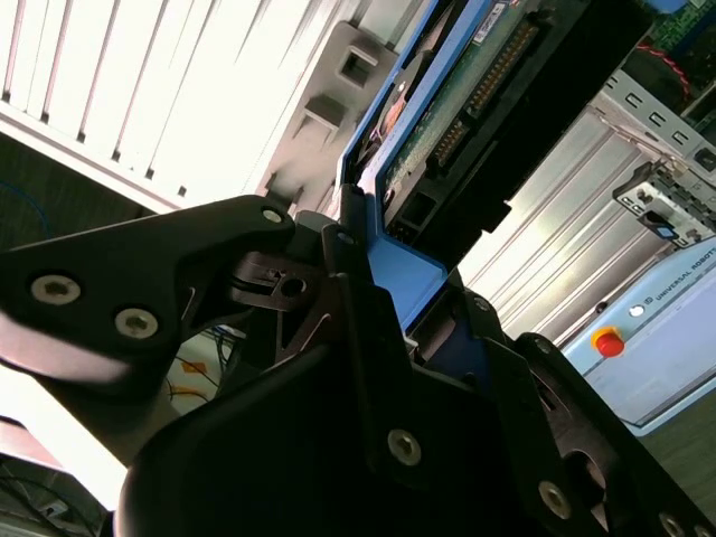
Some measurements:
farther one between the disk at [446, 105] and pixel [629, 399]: pixel [629, 399]
